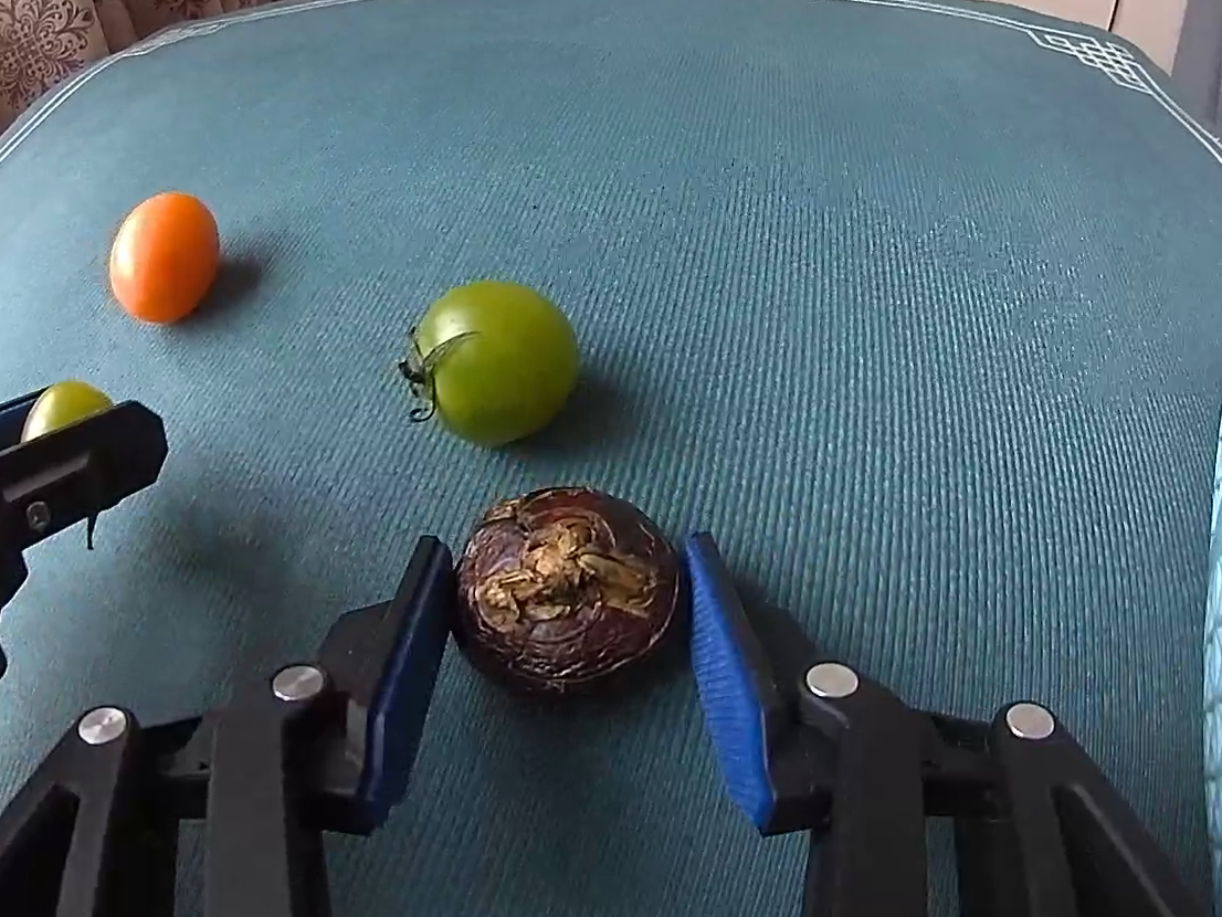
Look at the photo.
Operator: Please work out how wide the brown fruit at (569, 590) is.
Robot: 1.4 inches.
